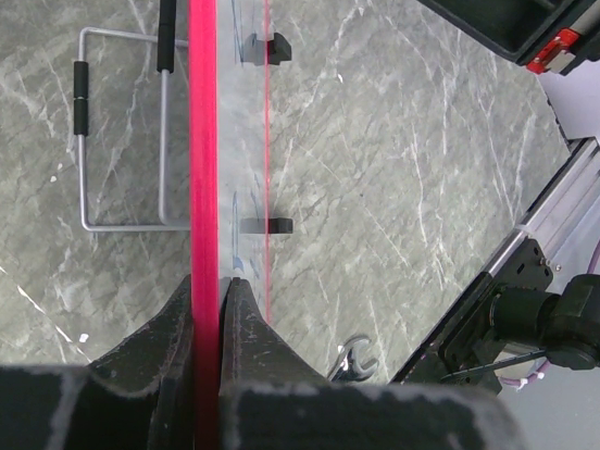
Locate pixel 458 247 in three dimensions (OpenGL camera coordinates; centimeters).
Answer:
(17.6, -2.5, -55.7)

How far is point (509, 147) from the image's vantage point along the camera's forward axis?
0.60m

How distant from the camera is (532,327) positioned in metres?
0.53

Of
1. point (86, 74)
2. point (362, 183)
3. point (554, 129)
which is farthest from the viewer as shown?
point (554, 129)

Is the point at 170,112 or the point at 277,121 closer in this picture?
the point at 170,112

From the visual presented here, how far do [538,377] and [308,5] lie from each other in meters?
0.52

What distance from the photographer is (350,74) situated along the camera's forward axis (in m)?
0.47

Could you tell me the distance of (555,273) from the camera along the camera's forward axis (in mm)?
653

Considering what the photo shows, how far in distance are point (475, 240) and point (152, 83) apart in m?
0.40

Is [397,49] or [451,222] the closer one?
[397,49]

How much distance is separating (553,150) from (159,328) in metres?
0.67

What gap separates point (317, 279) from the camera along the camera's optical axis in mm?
453

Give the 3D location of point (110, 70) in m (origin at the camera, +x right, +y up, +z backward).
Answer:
(-0.146, 0.119, -0.346)

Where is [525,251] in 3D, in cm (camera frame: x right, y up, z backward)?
(27.0, -3.3, -60.5)

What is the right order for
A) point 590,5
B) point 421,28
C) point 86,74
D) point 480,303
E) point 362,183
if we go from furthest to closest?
point 480,303, point 421,28, point 362,183, point 86,74, point 590,5

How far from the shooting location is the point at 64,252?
328 millimetres

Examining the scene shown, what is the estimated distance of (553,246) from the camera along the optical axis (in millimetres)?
649

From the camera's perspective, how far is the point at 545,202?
0.64 meters

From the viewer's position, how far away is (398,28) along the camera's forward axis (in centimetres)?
50.4

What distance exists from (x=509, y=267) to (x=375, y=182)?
0.22 metres

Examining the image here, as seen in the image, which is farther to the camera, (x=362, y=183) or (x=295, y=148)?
(x=362, y=183)

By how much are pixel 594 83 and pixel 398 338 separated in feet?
1.39

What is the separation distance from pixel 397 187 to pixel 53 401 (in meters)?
0.49
